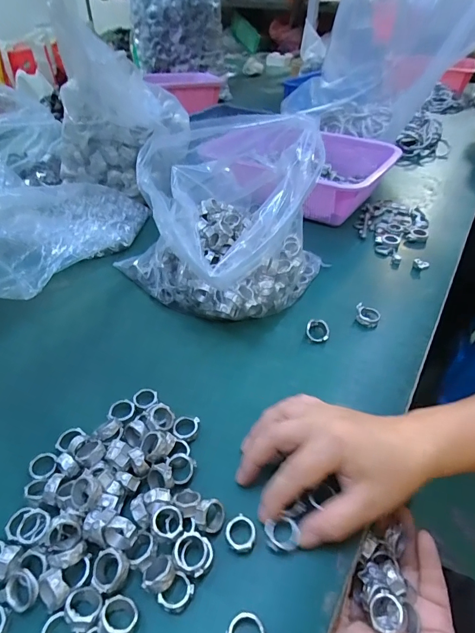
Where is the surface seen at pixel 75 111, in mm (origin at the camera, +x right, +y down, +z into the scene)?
(-243, -307, 573)

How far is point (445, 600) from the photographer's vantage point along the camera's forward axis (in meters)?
0.26

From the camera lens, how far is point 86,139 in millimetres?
555

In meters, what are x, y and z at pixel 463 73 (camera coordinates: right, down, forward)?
(0.598, -0.644, 1.011)

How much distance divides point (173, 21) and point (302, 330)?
1061mm

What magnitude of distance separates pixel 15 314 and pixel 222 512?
334 mm

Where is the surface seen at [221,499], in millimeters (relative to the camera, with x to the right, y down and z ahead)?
(-13, 147, 306)

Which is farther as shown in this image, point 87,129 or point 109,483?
point 87,129

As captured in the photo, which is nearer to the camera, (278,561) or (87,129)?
(278,561)

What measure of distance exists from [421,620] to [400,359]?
0.22 metres

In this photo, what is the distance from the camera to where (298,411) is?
30.6 cm

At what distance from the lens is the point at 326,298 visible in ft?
1.54

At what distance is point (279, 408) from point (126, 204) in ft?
1.37

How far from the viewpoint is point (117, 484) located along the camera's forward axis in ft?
0.92

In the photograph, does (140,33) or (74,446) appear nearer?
(74,446)

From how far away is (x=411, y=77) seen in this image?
122.1 cm

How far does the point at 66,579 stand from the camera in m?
0.24

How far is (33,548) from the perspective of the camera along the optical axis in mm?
250

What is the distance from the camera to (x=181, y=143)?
611 millimetres

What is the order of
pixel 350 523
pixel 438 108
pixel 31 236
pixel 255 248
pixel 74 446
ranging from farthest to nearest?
1. pixel 438 108
2. pixel 31 236
3. pixel 255 248
4. pixel 74 446
5. pixel 350 523

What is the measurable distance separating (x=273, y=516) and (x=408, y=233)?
46.3 cm

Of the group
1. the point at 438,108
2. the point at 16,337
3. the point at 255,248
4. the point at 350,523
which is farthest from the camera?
the point at 438,108

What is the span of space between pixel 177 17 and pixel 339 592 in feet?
4.24
